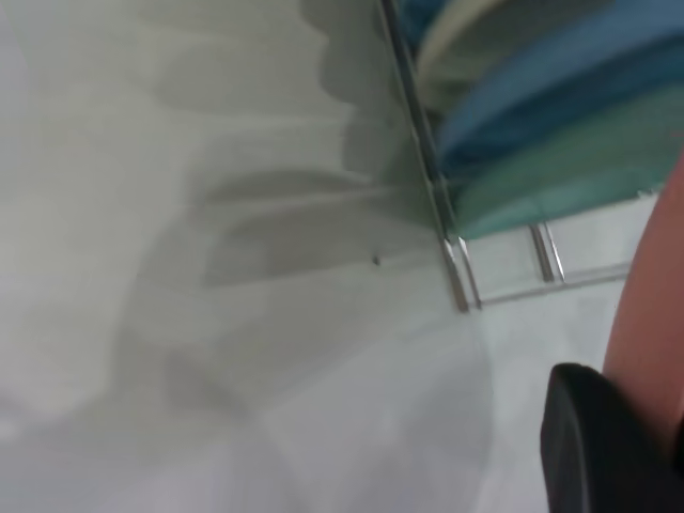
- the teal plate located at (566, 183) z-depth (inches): 9.1
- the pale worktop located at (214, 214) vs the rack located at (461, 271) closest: pale worktop
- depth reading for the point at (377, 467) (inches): 11.2
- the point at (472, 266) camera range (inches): 13.3
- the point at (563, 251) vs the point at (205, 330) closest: point at (205, 330)
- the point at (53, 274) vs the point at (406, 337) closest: point at (53, 274)
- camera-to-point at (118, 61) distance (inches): 9.7
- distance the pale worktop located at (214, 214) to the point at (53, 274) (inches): 2.5
